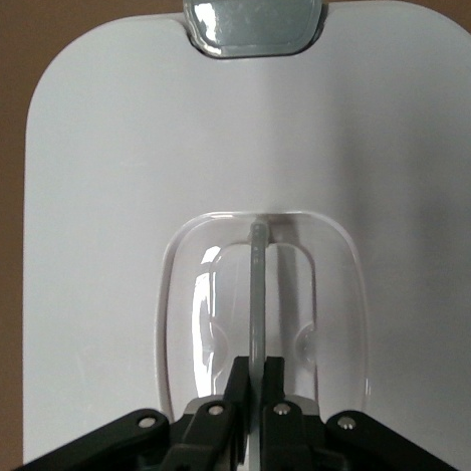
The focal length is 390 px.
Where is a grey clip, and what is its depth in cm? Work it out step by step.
Position in the image: (273, 23)
Opposite edges: (189, 28), (318, 20)
Apparent size = √((318 - 189)² + (28 - 20)²) = 129 px
Real size ≈ 8.1 cm
Depth = focal length · real size / apparent size = 390 · 8.1 / 129 = 24.5 cm
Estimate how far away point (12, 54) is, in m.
0.344
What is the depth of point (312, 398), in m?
0.230
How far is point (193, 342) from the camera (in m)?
0.241
